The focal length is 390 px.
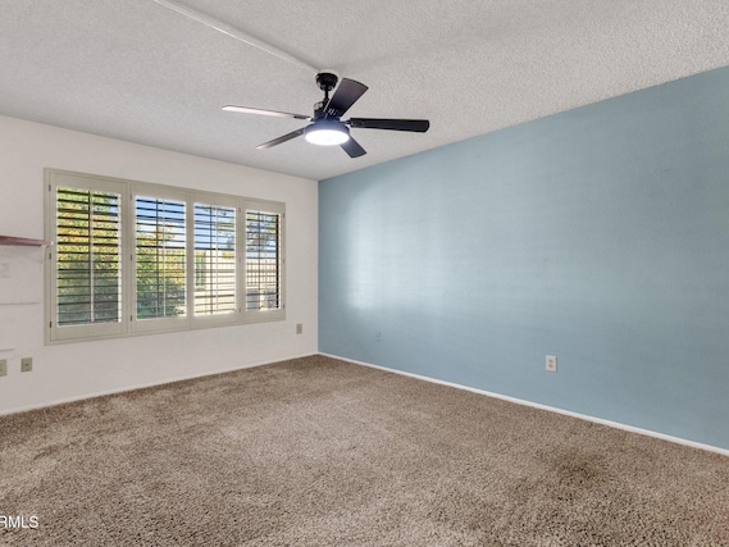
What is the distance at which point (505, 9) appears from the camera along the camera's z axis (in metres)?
1.90

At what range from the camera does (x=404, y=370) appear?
4308 millimetres

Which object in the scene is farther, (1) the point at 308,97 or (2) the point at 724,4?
(1) the point at 308,97

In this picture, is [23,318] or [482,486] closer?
[482,486]

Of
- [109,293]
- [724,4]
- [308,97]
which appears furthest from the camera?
[109,293]

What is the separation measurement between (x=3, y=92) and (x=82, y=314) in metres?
1.77

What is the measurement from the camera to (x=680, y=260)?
2632mm

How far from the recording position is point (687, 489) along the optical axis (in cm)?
205

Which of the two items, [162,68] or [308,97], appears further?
[308,97]

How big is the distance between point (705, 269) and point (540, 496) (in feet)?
6.05

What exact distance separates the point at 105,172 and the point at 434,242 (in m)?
3.22

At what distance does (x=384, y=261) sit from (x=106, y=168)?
9.58 ft

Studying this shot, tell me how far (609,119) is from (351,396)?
3.06 m

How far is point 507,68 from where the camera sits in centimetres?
245

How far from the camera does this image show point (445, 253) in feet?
12.8

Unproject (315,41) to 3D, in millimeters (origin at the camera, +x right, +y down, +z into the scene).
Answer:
(-269, -1273, 2110)

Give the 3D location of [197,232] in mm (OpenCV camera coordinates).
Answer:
(-1783, -438, 4078)

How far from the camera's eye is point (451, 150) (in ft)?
12.6

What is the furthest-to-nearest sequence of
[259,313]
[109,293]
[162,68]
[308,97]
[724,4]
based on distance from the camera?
1. [259,313]
2. [109,293]
3. [308,97]
4. [162,68]
5. [724,4]

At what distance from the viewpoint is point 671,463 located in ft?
7.65

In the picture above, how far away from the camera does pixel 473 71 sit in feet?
8.11

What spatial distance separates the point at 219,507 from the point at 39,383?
243cm

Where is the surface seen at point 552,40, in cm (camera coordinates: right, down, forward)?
(105, -130, 217)
